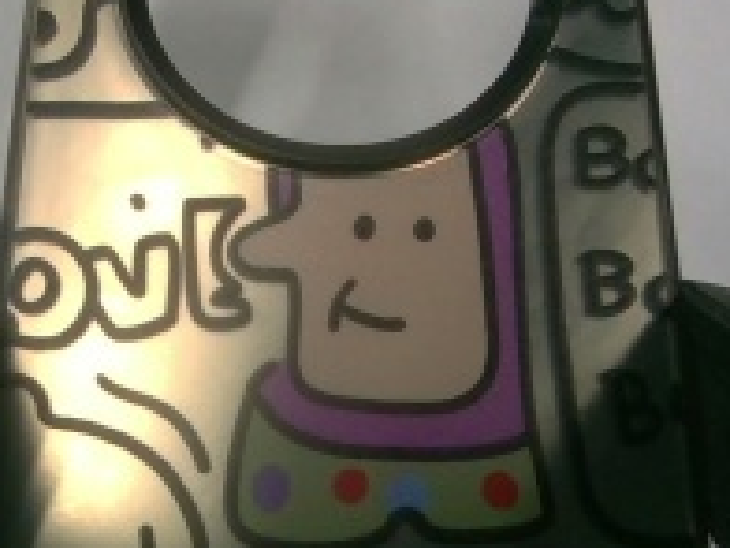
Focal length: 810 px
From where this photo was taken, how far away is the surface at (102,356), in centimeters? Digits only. 7.8
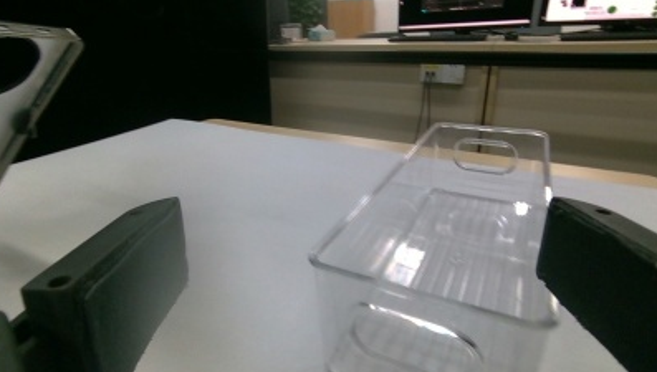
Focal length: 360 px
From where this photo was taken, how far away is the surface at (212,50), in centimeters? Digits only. 148.5
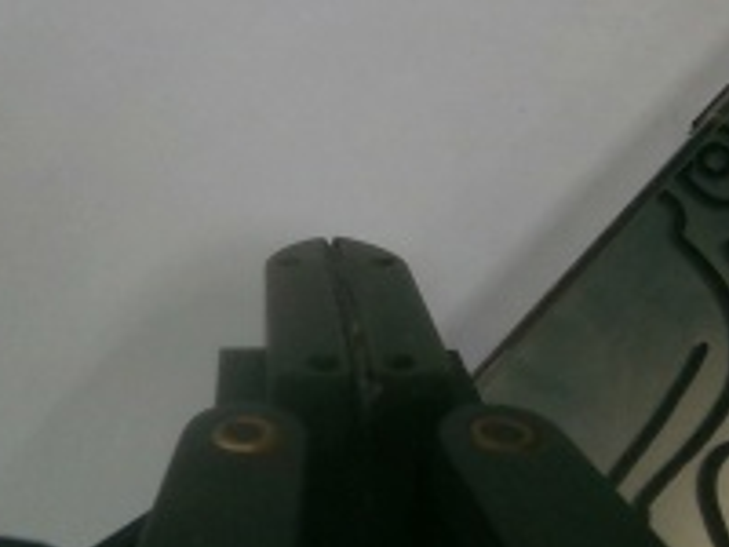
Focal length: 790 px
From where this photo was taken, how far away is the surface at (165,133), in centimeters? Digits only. 12.5
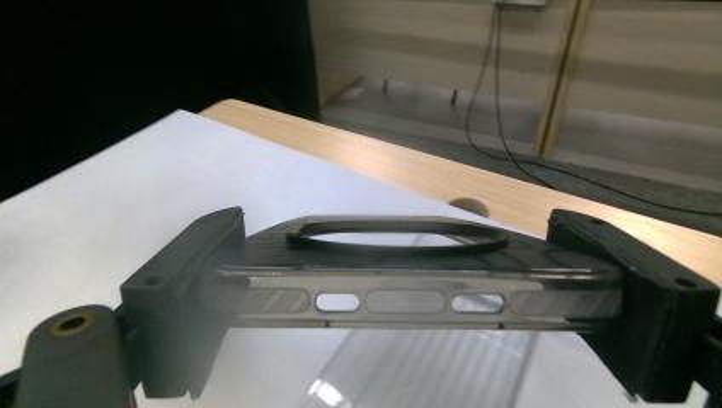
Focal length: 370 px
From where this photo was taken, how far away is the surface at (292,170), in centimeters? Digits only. 49.3
